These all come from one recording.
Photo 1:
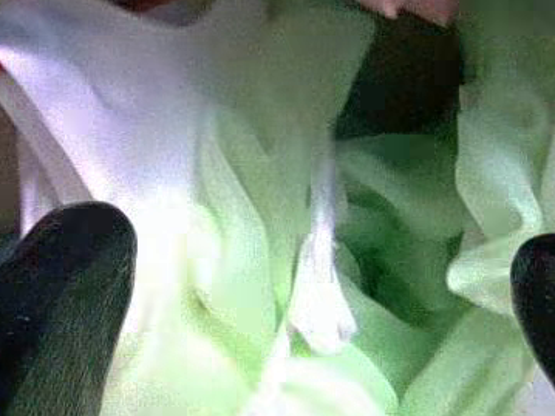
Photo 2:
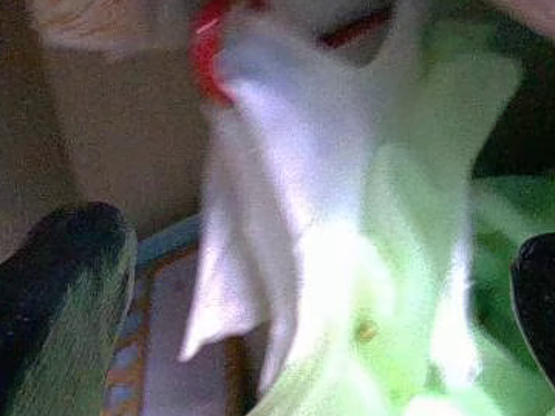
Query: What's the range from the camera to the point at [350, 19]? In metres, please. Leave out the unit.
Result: 0.289
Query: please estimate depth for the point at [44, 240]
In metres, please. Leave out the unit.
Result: 0.084
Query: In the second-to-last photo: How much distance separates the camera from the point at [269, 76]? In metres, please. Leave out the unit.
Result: 0.299
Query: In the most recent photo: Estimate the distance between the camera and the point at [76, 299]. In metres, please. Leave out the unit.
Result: 0.076
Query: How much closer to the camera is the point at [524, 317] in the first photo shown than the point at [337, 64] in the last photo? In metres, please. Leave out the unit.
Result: 0.138
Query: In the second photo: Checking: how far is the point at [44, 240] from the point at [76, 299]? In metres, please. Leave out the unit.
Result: 0.013
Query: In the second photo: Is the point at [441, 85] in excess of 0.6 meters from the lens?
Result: No
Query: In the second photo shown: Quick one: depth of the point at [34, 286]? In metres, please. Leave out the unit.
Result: 0.072
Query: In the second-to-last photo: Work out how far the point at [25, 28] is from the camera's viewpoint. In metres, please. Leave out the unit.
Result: 0.178
